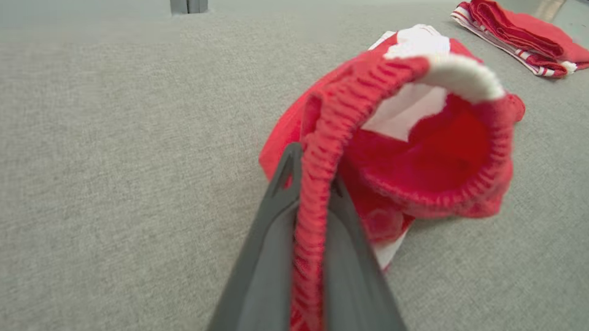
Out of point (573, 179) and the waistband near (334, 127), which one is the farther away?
point (573, 179)
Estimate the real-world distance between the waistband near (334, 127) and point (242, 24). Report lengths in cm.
28.4 cm
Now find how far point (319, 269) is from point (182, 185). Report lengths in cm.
11.7 cm
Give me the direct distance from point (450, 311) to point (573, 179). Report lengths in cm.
18.2 cm
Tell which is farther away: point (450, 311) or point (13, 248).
point (450, 311)
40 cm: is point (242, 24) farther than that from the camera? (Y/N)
N
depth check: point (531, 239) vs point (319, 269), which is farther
point (531, 239)
